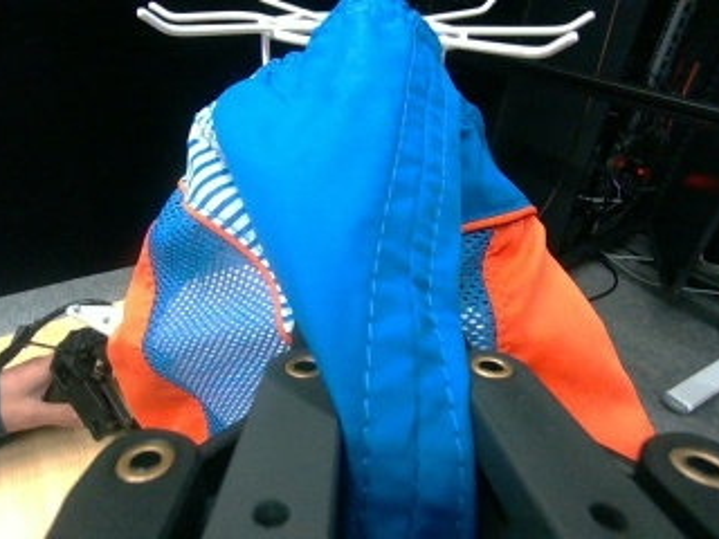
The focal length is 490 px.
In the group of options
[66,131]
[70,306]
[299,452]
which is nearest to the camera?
[299,452]

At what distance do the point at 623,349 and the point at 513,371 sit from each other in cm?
179.3

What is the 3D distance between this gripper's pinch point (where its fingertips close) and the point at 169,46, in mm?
1432

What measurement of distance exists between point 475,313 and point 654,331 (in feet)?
6.273

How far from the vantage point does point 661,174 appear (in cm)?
198.1

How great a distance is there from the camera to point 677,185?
1.868 metres

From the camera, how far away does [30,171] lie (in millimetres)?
1266

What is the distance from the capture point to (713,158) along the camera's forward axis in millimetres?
1608

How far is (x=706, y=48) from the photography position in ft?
6.121

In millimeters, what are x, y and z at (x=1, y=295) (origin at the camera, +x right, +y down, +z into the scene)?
(-1104, 80, 1413)

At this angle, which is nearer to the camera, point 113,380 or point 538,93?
point 113,380

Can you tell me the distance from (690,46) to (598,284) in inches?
36.76

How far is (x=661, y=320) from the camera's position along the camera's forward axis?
5.885 ft

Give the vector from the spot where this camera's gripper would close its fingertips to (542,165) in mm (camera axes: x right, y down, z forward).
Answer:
(632, -370, 1635)

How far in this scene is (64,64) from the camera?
1175 millimetres

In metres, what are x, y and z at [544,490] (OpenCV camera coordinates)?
(0.020, 0.024, 0.054)

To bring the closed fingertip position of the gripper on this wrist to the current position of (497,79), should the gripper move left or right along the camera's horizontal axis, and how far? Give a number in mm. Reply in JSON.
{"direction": "right", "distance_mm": 472}

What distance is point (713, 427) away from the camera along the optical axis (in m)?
1.413

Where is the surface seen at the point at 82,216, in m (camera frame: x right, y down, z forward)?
(-0.844, -0.161, 1.418)

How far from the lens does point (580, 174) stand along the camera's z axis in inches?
66.13

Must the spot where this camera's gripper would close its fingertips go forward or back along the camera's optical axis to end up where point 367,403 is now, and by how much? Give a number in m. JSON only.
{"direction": "back", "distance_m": 0.044}

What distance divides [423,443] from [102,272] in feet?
5.678

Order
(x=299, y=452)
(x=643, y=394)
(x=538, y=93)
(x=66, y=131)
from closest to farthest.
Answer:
(x=299, y=452), (x=66, y=131), (x=643, y=394), (x=538, y=93)

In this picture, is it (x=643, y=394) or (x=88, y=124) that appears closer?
(x=88, y=124)

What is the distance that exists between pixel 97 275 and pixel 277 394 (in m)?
1.714

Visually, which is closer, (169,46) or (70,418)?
(70,418)

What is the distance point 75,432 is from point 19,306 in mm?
1212
